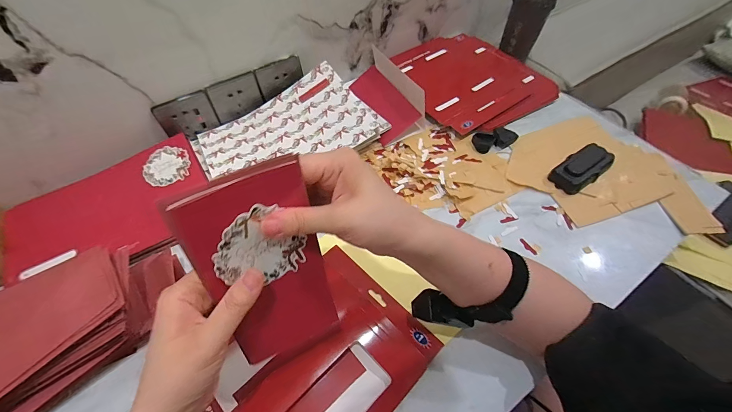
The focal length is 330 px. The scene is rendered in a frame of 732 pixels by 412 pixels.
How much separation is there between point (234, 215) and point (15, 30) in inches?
15.44

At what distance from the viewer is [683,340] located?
543 millimetres

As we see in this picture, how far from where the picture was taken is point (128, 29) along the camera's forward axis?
16.68 inches

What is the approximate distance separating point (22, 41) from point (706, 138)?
1.402 metres

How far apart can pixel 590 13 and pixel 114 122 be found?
4.902 feet

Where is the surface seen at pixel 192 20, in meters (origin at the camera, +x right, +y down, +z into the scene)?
(-0.242, -0.259, 0.453)

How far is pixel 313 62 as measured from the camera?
598 millimetres

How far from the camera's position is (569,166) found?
51.1cm

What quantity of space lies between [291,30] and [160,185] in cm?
32.6

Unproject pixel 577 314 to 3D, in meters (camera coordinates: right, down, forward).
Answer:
(0.196, 0.101, 0.302)

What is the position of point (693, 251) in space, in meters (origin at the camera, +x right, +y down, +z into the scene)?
(0.538, 0.074, 0.534)

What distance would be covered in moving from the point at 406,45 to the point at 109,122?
0.572 meters

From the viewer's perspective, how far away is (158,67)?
47.1 centimetres

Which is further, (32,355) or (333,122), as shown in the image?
(333,122)

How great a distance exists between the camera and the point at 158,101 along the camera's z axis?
502 mm

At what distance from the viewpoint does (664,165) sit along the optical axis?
531 mm

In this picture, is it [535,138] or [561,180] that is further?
[535,138]

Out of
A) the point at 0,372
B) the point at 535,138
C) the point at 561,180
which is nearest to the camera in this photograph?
the point at 0,372

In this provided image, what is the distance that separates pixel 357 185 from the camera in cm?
24.6

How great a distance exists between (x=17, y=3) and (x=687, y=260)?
3.164 ft

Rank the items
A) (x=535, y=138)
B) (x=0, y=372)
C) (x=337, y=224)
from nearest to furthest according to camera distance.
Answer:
(x=337, y=224)
(x=0, y=372)
(x=535, y=138)

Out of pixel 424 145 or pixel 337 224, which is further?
pixel 424 145

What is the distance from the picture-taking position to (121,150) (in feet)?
1.679
